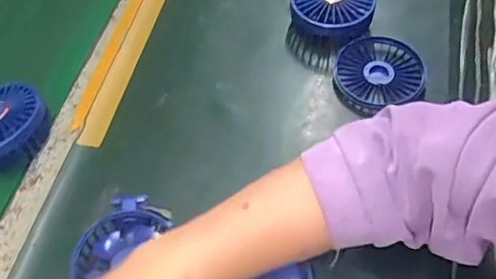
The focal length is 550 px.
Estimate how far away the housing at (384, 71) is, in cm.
56.2
